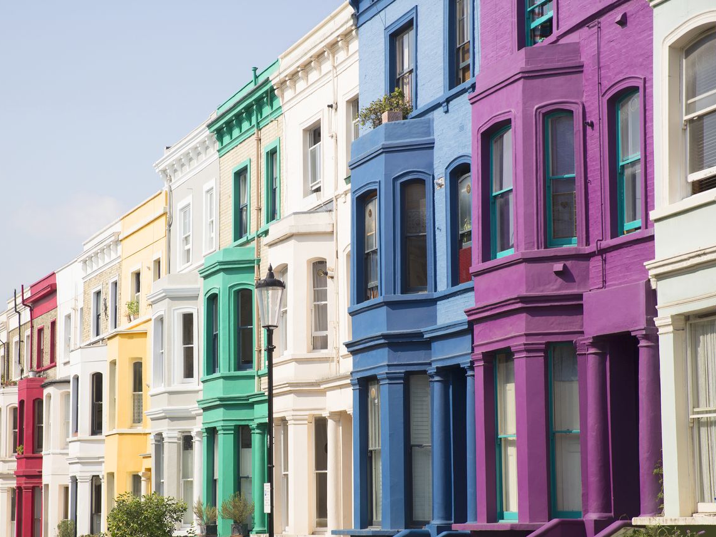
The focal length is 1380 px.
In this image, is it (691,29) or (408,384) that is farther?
(408,384)

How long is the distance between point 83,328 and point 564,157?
31.3 m

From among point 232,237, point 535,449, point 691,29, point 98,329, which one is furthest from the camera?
point 98,329

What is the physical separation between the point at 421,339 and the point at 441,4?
6.12 m

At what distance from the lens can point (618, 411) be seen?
18.6 meters

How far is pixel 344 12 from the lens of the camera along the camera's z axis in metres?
29.1

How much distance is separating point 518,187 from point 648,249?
9.37ft

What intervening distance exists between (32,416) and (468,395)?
33747mm

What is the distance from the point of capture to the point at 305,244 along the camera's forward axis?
1166 inches

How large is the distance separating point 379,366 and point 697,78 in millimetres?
9902

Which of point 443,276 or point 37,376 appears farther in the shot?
point 37,376

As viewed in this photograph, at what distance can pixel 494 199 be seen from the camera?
70.3 ft

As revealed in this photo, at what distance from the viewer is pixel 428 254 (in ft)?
79.6

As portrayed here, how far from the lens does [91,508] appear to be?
45057 millimetres

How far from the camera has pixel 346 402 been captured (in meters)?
27.7

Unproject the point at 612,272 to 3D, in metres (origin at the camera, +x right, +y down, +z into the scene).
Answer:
(3.48, 0.05, 18.86)

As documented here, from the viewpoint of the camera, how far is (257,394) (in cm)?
3206

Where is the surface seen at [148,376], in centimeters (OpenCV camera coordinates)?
(-607, 313, 4003)

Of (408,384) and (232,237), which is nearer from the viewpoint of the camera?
(408,384)

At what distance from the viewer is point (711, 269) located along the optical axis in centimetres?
1586

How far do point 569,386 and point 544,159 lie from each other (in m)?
3.31

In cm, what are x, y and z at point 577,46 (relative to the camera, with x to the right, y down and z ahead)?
(318, -323, 2000)

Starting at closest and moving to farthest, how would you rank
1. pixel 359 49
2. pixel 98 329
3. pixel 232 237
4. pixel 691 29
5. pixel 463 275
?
pixel 691 29, pixel 463 275, pixel 359 49, pixel 232 237, pixel 98 329
